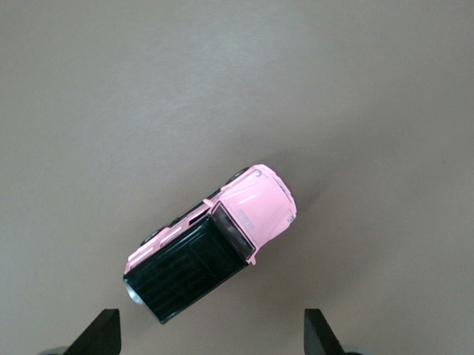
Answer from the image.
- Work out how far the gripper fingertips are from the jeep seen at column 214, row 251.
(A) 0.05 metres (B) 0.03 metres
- A
